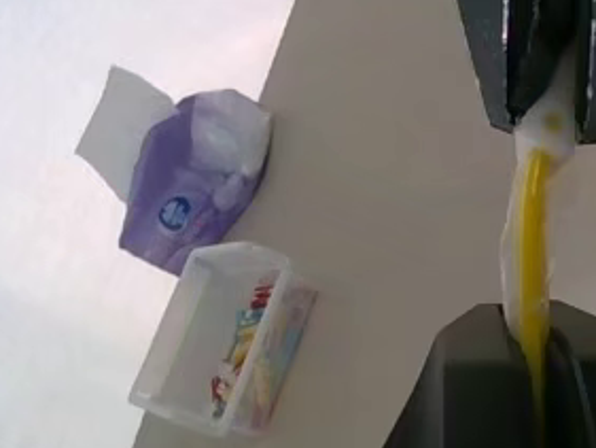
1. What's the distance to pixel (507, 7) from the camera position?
8.0 cm
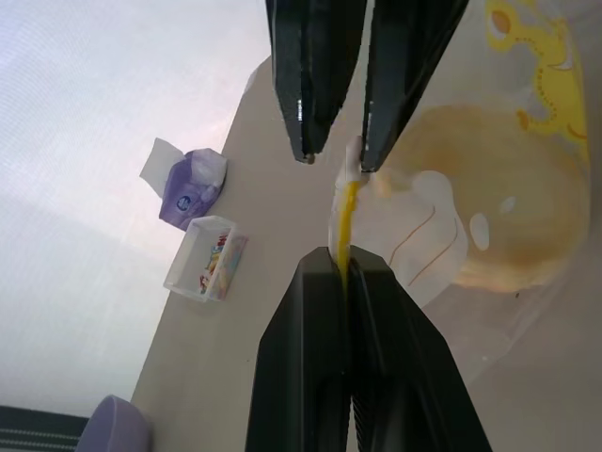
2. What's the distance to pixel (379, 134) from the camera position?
8.3 cm
